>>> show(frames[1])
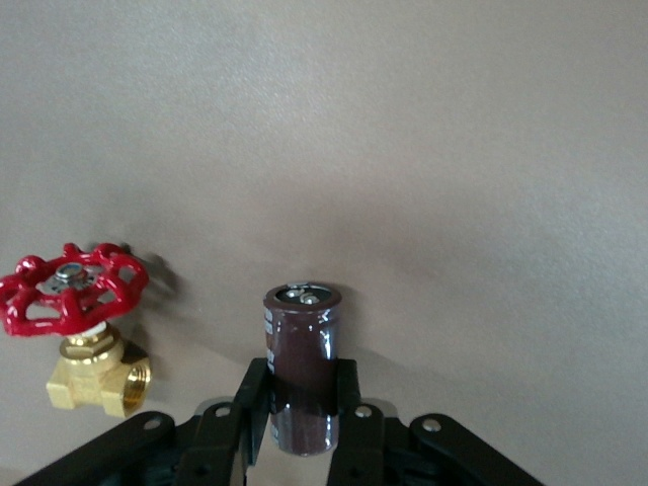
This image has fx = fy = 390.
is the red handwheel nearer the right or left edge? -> left
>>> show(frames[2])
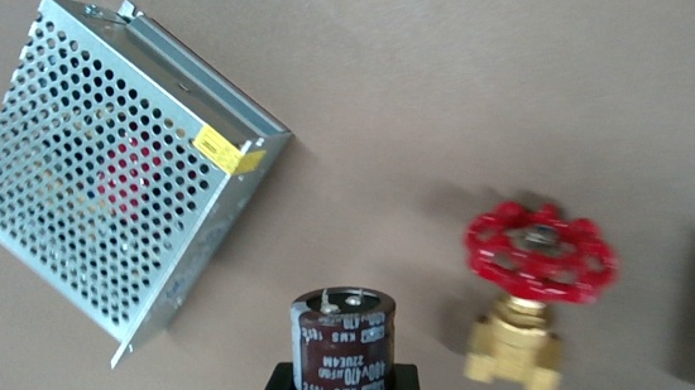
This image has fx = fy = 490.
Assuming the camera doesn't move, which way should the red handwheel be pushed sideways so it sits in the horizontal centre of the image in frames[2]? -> left
